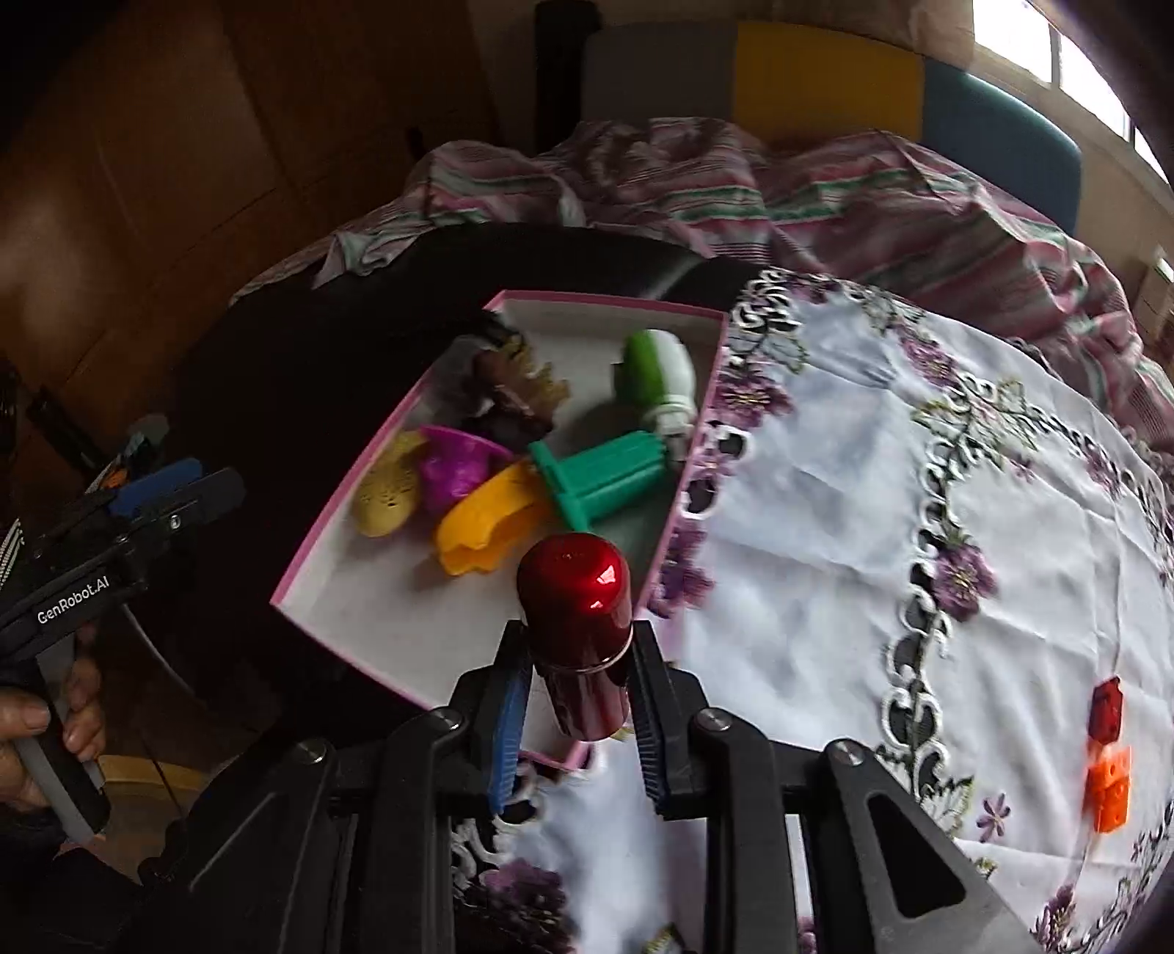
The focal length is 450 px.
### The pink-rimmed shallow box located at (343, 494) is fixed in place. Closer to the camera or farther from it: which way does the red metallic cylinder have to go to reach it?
Farther

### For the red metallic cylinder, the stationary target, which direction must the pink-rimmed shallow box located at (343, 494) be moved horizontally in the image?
Right

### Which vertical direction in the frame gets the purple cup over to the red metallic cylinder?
Down

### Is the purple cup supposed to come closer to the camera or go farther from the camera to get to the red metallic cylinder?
Closer

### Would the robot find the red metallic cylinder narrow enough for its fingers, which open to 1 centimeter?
Nope

